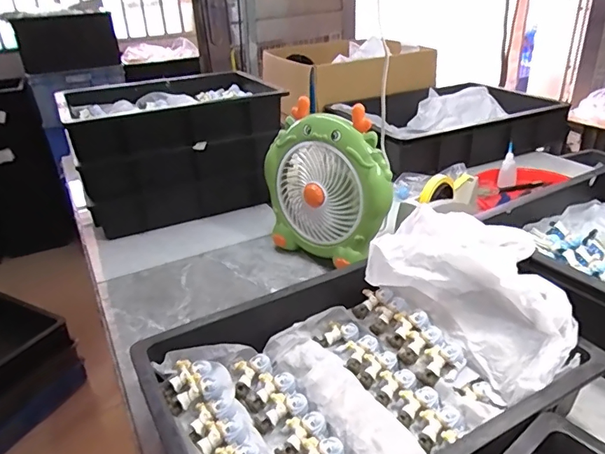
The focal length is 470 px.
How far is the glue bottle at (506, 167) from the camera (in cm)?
111.9
